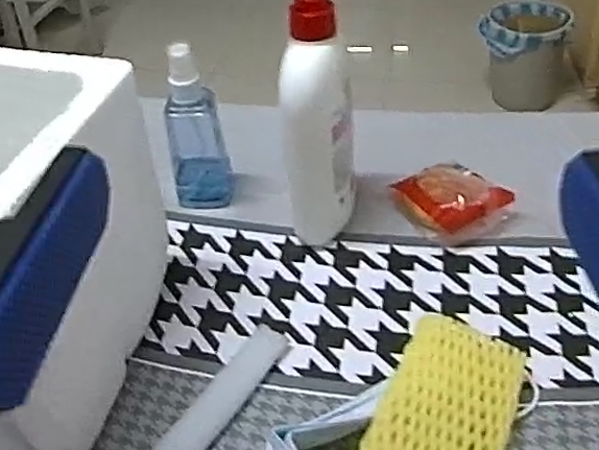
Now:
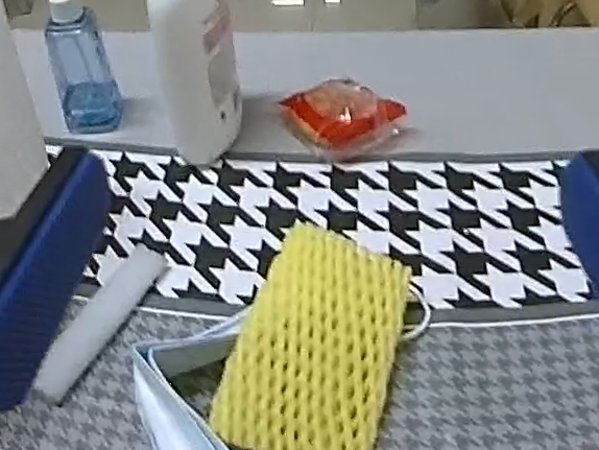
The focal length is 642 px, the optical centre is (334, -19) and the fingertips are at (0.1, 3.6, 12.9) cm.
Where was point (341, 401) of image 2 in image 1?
out of view
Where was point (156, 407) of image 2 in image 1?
out of view
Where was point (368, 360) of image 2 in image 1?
[487, 439]
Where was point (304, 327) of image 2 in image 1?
[433, 410]
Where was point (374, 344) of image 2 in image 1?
[493, 423]
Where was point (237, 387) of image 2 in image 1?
out of view
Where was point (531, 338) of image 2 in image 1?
out of view
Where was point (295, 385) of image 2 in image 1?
out of view
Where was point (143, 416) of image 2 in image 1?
out of view
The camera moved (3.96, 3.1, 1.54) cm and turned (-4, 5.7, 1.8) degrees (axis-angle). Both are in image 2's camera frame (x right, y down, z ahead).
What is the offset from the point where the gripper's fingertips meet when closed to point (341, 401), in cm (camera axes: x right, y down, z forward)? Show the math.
Match in image 1: out of view, so can't triangulate
Depth by eye ≈ 23.2 cm
Right of the camera ≈ 0.3 cm
Down from the camera ≈ 18.0 cm
From the fingertips = (right, down, depth) - fingertips = (0.3, 18.0, 23.2) - (0.1, 3.6, 12.9) = (0.2, 14.4, 10.3) cm
Between the fingers? no
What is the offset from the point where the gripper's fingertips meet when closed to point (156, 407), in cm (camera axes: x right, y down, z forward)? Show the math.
Match in image 1: out of view, so can't triangulate
Depth by eye ≈ 22.3 cm
Right of the camera ≈ -7.6 cm
Down from the camera ≈ 18.3 cm
From the fingertips = (right, down, depth) - fingertips = (-7.6, 18.3, 22.3) - (0.1, 3.6, 12.9) = (-7.7, 14.7, 9.4) cm
Between the fingers? no
